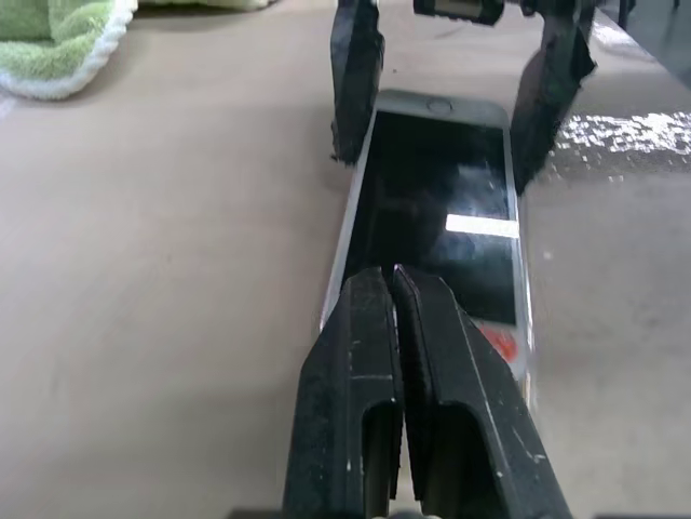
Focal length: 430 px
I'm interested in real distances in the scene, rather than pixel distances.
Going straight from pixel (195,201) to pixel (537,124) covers 124 mm.
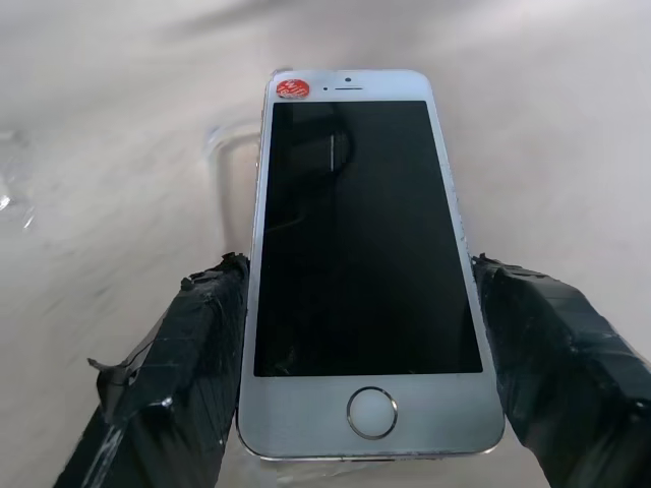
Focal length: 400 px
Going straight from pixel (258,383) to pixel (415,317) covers 38 mm.
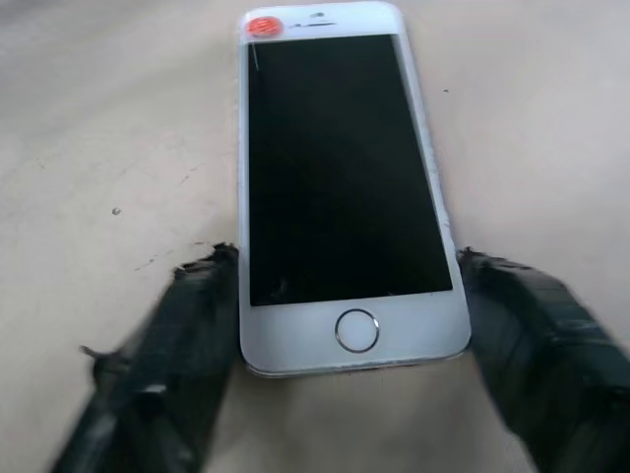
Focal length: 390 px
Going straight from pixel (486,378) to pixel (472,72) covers 93 mm.
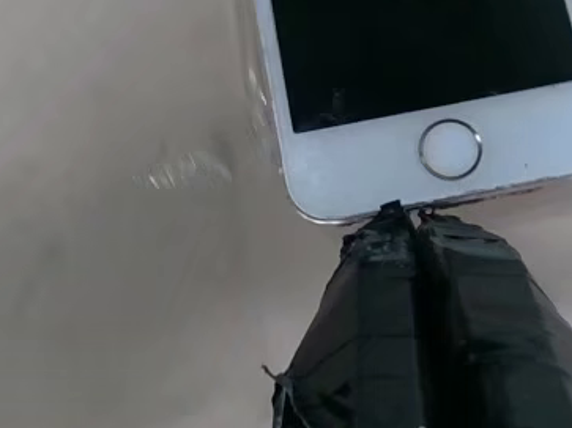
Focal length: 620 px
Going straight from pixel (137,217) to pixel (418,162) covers 53 mm.
